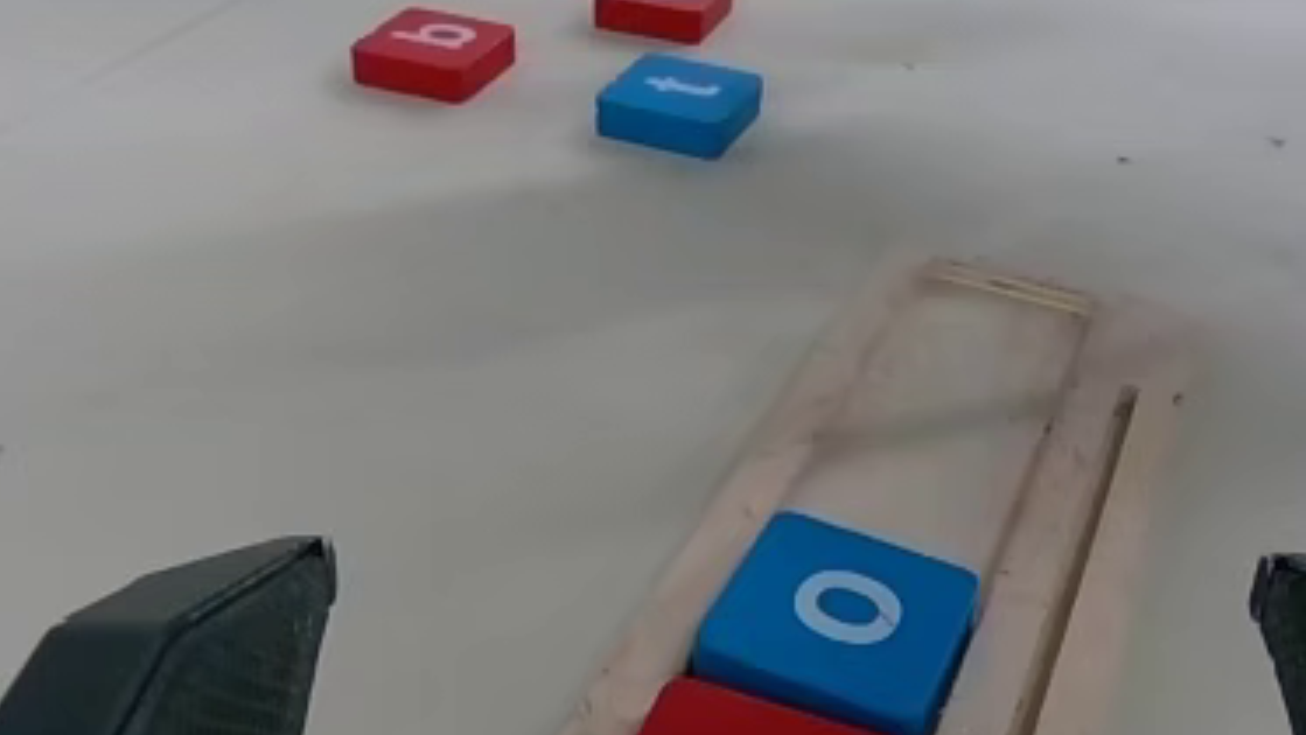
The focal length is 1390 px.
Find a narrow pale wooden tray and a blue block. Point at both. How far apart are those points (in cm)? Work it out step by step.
Narrow pale wooden tray: pixel (975, 414), depth ~ 22.1 cm
Blue block: pixel (845, 624), depth ~ 16.7 cm
Gap across the image ~ 3.9 cm
Depth gap = 22.1 - 16.7 = 5.4 cm
Total distance = sqrt(gap across the image**2 + depth gap**2) = sqrt(3.9**2 + 5.4**2) = 6.7 cm
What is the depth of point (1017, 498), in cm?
20.2
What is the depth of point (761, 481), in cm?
20.0
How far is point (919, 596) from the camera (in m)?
0.172
